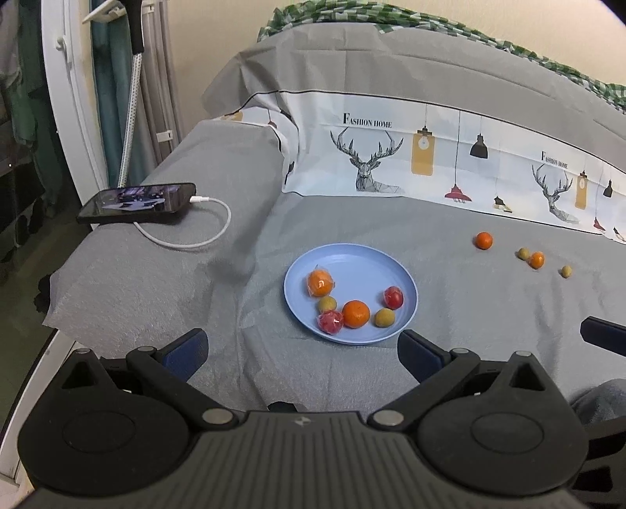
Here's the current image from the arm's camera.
**Determine whether the point at x=139, y=336 is located at a distance greater than 39 cm from the camera. Answer yes or no.**
No

**How much distance separates the camera from the phone at x=137, y=202? A rough figure will do.**
31 cm

**Is the point at x=291, y=20 less than 40 cm out from the lens? Answer yes or no.**
No

**Given 100 cm, is the blue plate at x=366, y=257 nearer the camera than that? Answer yes or no.**
Yes

